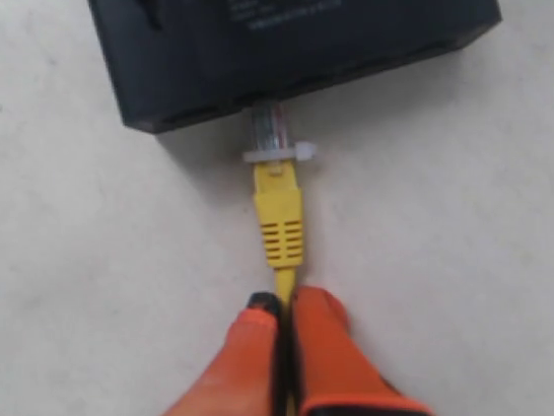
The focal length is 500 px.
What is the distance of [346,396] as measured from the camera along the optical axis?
0.073 metres

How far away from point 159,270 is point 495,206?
9.0 centimetres

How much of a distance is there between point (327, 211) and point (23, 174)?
0.081 metres

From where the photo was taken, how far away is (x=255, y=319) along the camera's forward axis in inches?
3.93

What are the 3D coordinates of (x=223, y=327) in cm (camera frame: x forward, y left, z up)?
(13.5, 1.4, -3.2)

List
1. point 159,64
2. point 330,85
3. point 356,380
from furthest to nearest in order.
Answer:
point 330,85 > point 159,64 > point 356,380

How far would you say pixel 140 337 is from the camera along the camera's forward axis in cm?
13.5

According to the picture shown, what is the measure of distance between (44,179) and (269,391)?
0.294 ft

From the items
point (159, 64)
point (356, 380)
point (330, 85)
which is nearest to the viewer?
point (356, 380)

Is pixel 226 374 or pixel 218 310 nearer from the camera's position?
pixel 226 374

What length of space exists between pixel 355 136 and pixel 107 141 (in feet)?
0.215

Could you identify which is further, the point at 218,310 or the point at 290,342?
the point at 218,310

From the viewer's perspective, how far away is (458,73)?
0.131 metres

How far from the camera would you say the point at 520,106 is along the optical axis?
13.1 centimetres

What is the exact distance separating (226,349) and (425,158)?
2.93 inches

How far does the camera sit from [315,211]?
5.23 inches

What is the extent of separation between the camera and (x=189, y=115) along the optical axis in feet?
0.365

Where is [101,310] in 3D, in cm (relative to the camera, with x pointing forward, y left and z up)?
(13.5, 4.7, -2.7)

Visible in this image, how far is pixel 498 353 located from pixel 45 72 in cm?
14.0

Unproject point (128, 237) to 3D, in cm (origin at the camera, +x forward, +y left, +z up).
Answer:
(13.4, 3.9, -0.8)

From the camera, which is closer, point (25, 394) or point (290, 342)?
point (290, 342)

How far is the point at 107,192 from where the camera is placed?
133 mm

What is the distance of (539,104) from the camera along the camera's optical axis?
13.1 cm
